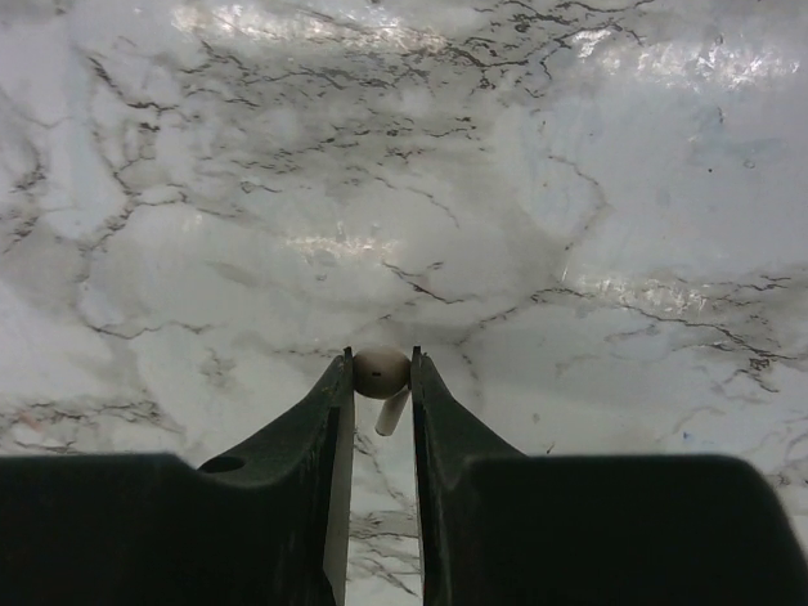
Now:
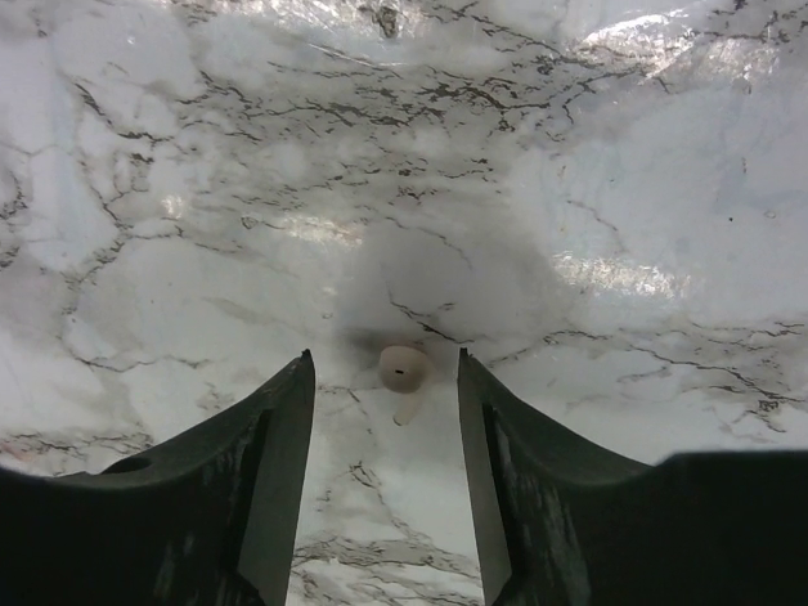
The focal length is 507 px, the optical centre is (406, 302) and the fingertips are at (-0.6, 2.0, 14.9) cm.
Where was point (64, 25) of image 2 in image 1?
[80, 2]
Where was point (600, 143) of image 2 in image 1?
[577, 98]
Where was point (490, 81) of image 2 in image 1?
[471, 41]
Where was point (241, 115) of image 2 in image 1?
[239, 82]
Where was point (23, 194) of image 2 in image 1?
[42, 165]
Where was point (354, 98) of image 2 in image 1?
[343, 62]
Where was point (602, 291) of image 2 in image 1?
[587, 247]
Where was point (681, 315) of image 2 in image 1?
[666, 270]
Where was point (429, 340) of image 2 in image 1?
[419, 300]
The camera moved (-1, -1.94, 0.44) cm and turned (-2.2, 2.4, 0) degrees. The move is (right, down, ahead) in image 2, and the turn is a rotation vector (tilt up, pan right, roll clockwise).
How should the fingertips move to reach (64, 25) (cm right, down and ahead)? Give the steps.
Match in image 1: (80, 2)
Lens distortion: small
Corrected for the turn = (80, 2) rotated by (2.2, -2.4, 0) degrees = (41, -34)
Disparity in y = -34 − 25 = -59 px
Pixels from centre = -34 − 302 = -336 px
Depth = (focal length × move down − pixels from centre × move ahead) ÷ disparity = (507 × (-1.94) − (-336) × 0.44) ÷ (-59) = (-983.58 − (-147.84)) ÷ (-59) = -835.74 ÷ (-59) = 14.2 cm
Right of the camera ≈ -9.7 cm
Down from the camera ≈ -7.9 cm
Offset = (right, down, depth) − fingertips = (-9.7, -7.9, 14.2) − (-0.6, 2.0, 14.9) = (-9.1, -9.9, -0.7) cm
Between the fingers? no
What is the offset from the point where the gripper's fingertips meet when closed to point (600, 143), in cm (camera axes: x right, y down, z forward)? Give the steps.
Match in image 1: (577, 98)
Lens distortion: small
Corrected for the turn = (577, 98) rotated by (2.2, -2.4, 0) degrees = (556, 78)
Disparity in y = 78 − 143 = -65 px
Pixels from centre = 78 − 302 = -224 px
Depth = (focal length × move down − pixels from centre × move ahead) ÷ disparity = (507 × (-1.94) − (-224) × 0.44) ÷ (-65) = (-983.58 − (-98.56)) ÷ (-65) = -885.02 ÷ (-65) = 13.6 cm
Right of the camera = (x − centre x) × depth ÷ focal length = (600 − 406) × 13.6 ÷ 507 = 5.2 cm
Down from the camera = (y − centre y) × depth ÷ focal length = (143 − 302) × 13.6 ÷ 507 = -4.3 cm
Offset = (right, down, depth) − fingertips = (5.2, -4.3, 13.6) − (-0.6, 2.0, 14.9) = (5.8, -6.3, -1.3) cm
Between the fingers? no
